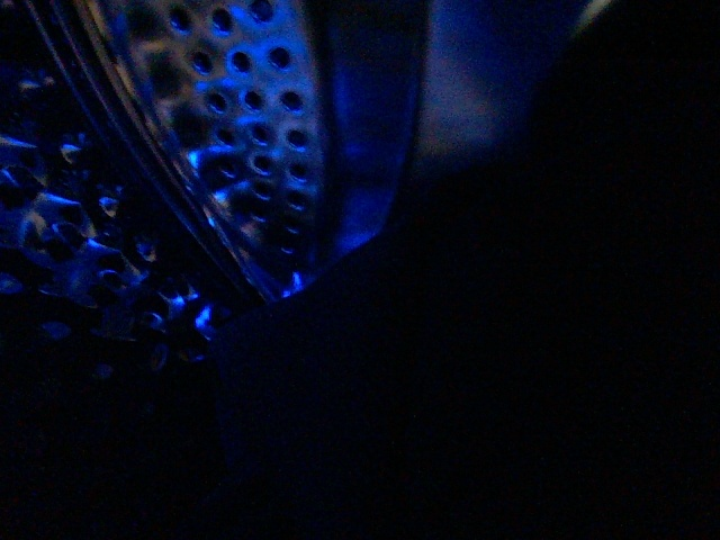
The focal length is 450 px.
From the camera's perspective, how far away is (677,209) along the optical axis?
0.096m

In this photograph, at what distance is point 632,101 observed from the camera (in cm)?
12.5

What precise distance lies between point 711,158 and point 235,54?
0.165 metres

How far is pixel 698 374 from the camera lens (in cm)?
7.8

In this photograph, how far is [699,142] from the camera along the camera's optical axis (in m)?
0.106

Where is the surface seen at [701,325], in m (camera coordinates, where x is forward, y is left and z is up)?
(0.082, -0.063, -0.009)

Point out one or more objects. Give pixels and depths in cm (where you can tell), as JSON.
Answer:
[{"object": "perforated steel drum", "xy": [248, 124], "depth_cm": 20.3}, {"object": "black mass", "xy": [483, 383]}]

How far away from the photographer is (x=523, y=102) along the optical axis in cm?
14.9

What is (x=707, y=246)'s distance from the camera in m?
0.089

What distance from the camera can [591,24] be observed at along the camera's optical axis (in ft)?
0.442

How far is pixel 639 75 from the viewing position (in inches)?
5.14

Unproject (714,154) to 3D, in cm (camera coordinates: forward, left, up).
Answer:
(10.2, -8.1, 2.8)

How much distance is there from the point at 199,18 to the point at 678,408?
0.649ft
